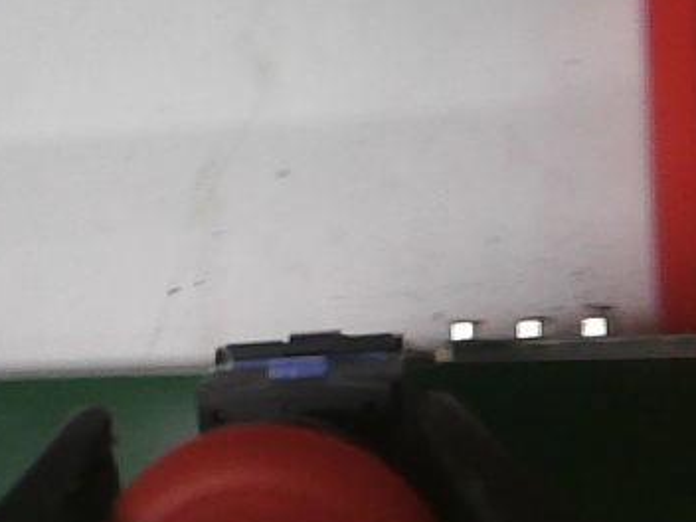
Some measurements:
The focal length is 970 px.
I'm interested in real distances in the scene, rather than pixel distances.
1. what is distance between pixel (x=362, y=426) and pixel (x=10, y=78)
They're about 0.241 meters apart.
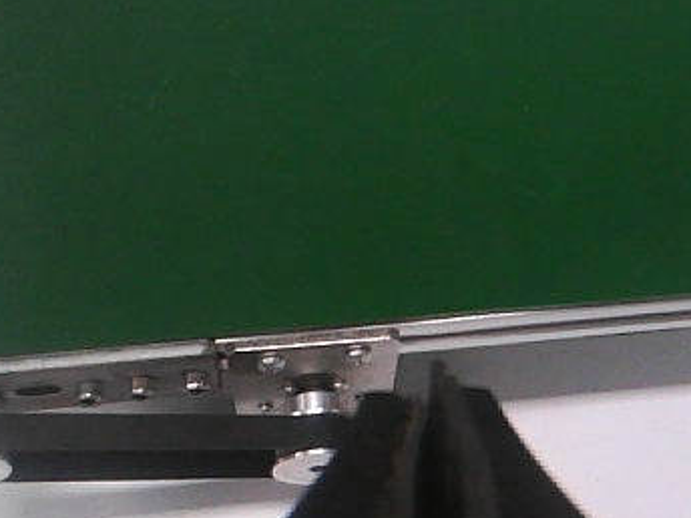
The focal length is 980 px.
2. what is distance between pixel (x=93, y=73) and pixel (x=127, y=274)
They're about 0.076 meters apart.
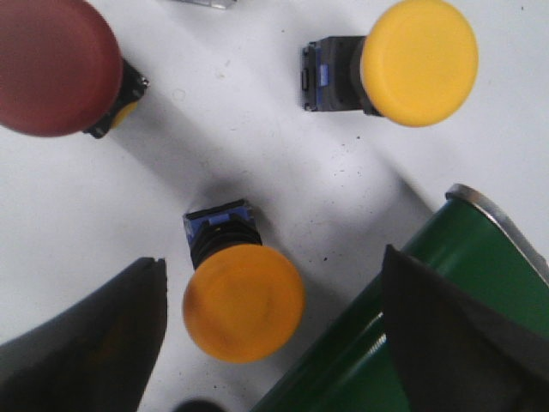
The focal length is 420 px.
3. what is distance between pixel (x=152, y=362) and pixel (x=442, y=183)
They're about 0.175 meters apart.
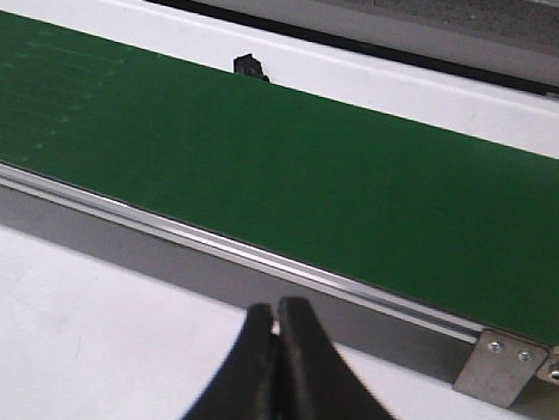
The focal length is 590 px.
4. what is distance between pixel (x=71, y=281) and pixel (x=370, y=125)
They're about 0.231 meters apart.
